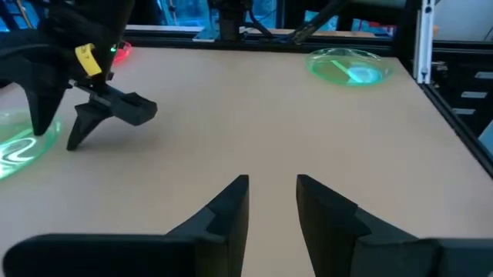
Question: Could you tell me how far to the left or right the small translucent neon-green plate at (x=351, y=68) is from the fingers? Measure in inches. Number only. Count right as positive.
Answer: +7.2

Question: Find the depth of the small translucent neon-green plate at (x=351, y=68). Measure in inches. Number only.
Answer: 18.5

